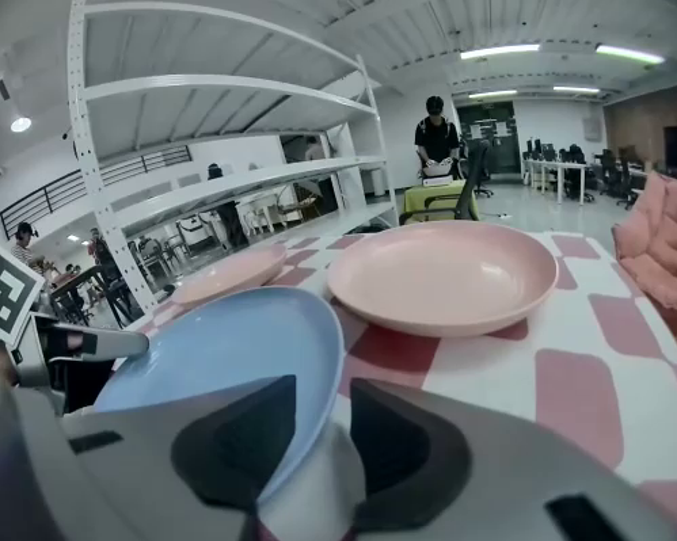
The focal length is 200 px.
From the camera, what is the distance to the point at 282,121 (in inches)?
49.64

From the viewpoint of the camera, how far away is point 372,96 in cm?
150.0

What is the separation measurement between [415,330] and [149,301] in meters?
0.691

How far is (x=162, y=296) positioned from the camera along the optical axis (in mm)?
806

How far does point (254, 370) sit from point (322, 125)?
79.22 inches

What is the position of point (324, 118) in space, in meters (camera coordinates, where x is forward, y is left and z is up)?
(1.447, 0.093, 1.225)

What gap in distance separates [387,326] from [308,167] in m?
0.996

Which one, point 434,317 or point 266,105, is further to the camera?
point 266,105

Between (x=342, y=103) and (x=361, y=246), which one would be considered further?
(x=342, y=103)

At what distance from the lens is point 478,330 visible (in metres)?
0.118

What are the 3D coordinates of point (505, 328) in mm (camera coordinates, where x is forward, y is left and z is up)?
(140, -138, -46)

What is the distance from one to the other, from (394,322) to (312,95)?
51.01 inches

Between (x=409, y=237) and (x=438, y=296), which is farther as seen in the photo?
(x=409, y=237)

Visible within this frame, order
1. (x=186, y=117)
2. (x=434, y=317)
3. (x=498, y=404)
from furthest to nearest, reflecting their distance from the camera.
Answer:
1. (x=186, y=117)
2. (x=434, y=317)
3. (x=498, y=404)

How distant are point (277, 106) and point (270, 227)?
3.156 meters

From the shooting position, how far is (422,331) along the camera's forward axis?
134mm

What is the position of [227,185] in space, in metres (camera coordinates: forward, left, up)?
(0.640, 0.388, 0.308)

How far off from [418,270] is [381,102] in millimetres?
5747

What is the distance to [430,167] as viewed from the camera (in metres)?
2.009

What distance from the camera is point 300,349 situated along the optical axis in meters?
0.166

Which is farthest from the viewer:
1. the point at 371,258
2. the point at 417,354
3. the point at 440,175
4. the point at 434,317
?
the point at 440,175

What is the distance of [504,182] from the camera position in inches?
177.47

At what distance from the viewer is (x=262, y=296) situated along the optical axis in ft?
0.766
